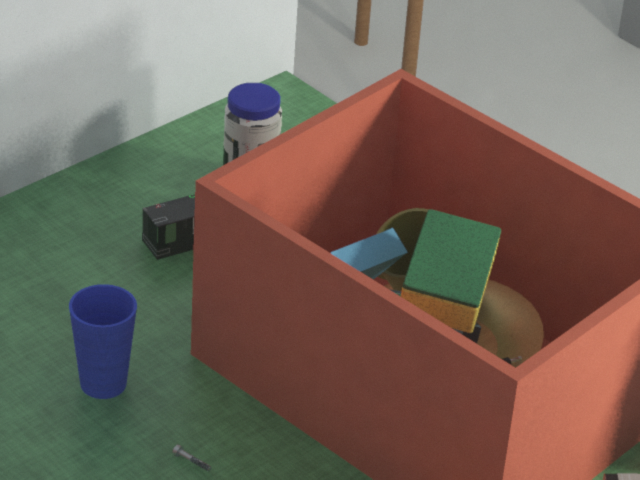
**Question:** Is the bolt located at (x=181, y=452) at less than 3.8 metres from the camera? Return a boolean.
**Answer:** true

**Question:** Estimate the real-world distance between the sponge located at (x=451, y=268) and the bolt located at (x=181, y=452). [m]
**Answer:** approx. 0.32 metres

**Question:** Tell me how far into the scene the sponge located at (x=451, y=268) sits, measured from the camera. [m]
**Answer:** approx. 1.97 metres

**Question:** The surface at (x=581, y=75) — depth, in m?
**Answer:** approx. 4.10 metres

